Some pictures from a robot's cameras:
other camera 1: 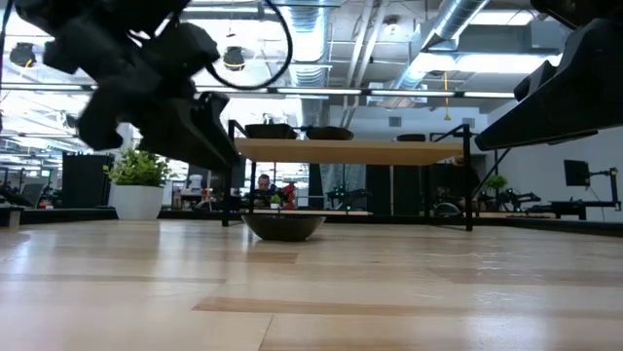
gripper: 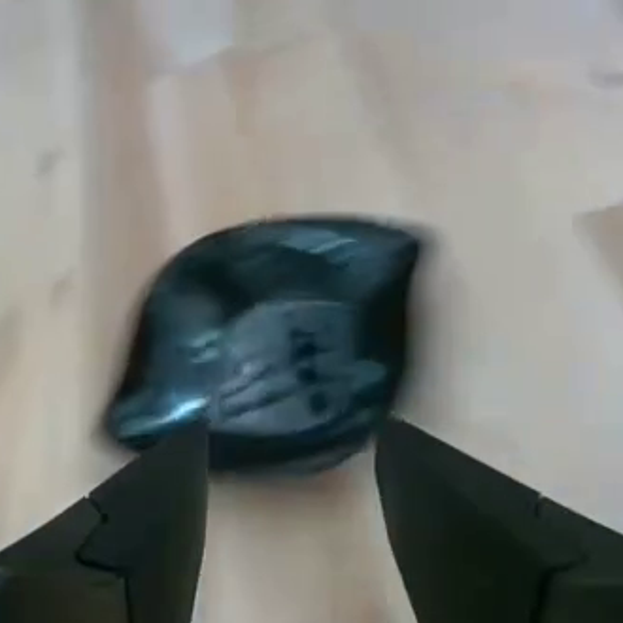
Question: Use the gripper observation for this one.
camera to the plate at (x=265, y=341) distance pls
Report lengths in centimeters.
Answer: 17.9 cm

